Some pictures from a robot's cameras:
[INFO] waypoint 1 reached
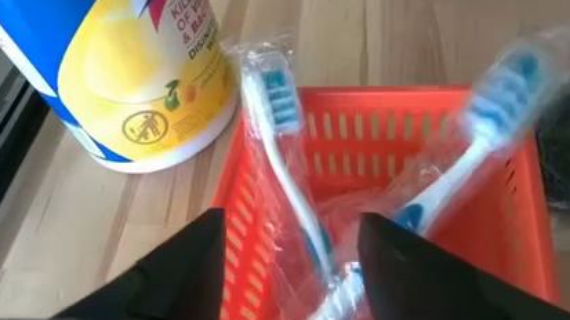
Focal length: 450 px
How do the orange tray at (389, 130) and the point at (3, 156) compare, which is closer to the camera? orange tray at (389, 130)
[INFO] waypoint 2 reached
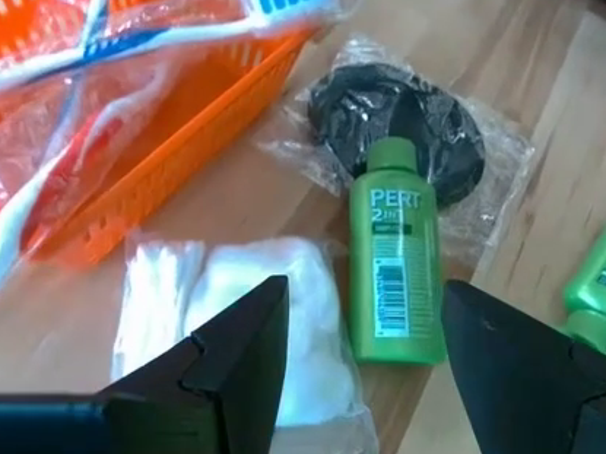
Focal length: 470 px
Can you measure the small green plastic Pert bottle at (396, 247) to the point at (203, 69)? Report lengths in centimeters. 13.3
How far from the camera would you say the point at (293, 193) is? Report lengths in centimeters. 22.6
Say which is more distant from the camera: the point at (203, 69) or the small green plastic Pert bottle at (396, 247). point at (203, 69)
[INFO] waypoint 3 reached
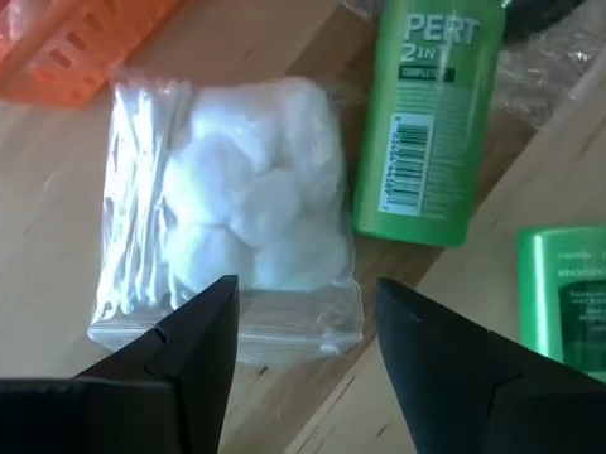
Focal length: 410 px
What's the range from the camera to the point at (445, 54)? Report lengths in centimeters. 13.2
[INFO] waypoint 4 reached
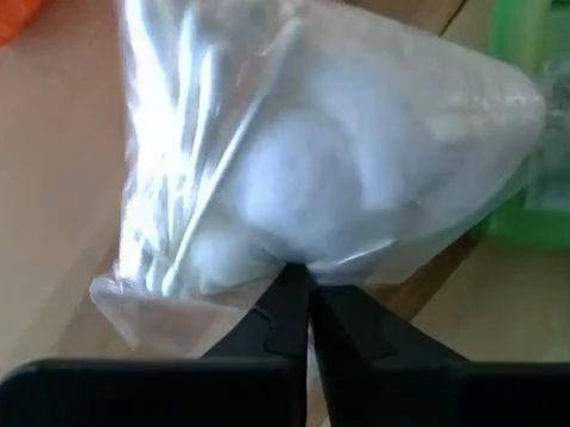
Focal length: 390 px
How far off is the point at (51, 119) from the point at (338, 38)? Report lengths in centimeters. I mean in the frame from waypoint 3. 11.6
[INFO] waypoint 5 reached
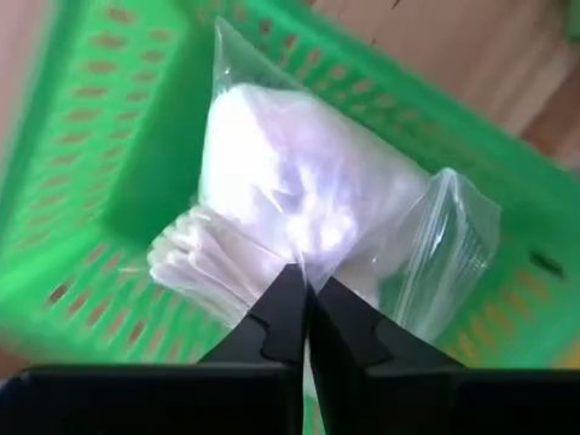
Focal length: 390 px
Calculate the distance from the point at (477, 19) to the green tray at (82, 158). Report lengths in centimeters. 13.9
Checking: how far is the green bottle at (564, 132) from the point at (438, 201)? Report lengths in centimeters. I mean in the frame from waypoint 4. 3.0
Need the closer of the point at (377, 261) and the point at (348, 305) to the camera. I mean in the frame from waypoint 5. point at (348, 305)
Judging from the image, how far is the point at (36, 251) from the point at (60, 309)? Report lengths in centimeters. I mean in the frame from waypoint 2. 5.9
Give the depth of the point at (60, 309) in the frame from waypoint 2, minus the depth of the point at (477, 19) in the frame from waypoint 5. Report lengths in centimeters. 5.1
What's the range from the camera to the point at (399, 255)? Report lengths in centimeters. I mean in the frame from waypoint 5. 13.7
